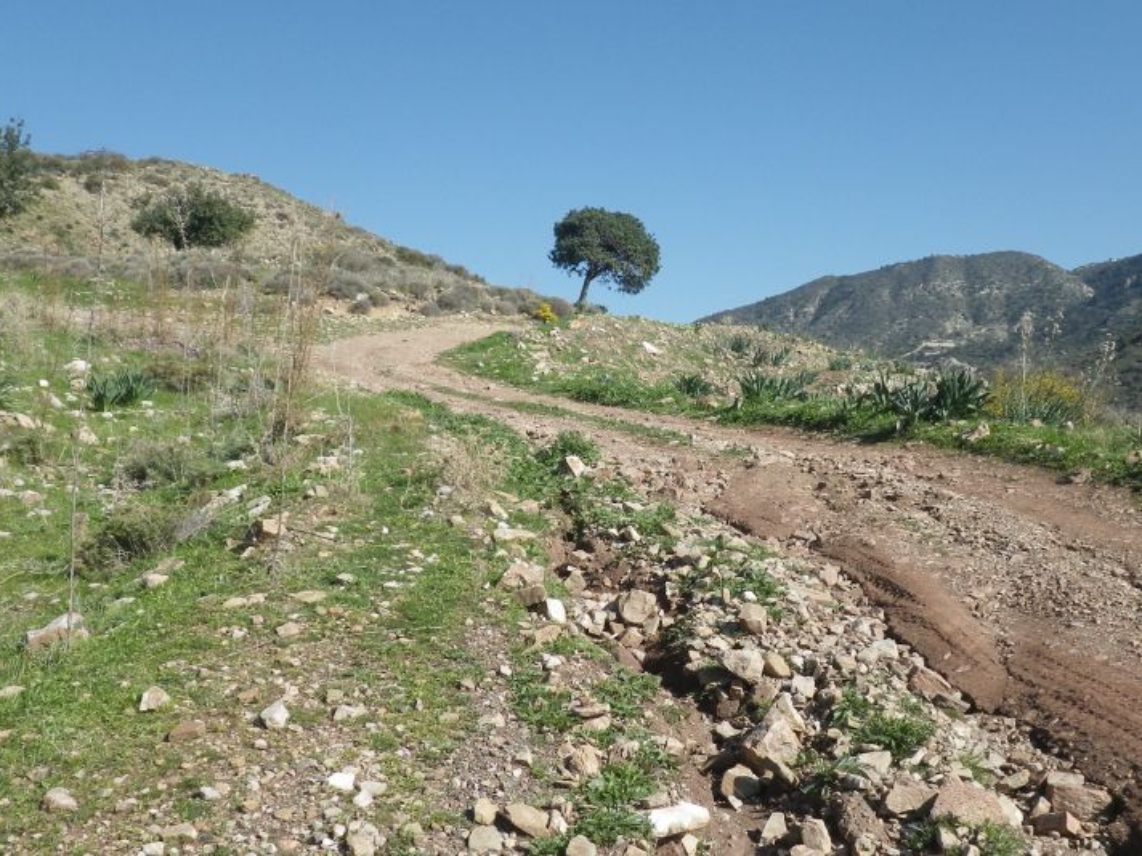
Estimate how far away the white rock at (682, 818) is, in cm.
360.0
